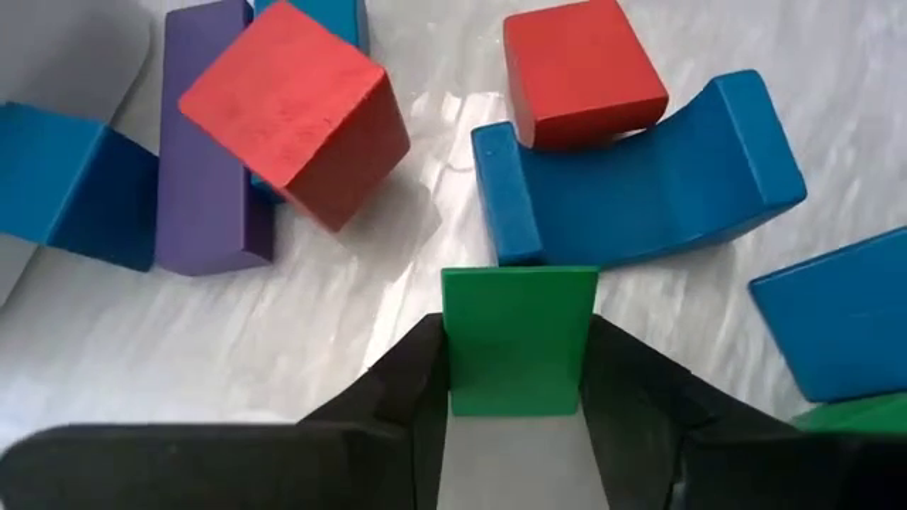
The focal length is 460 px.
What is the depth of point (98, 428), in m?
0.04
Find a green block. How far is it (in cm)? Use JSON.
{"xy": [517, 340], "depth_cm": 9.4}
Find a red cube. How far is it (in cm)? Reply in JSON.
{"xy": [581, 71], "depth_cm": 10.4}
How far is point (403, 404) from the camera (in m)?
0.07
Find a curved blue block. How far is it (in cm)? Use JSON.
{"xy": [652, 184], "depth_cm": 10.7}
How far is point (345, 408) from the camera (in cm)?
6.4
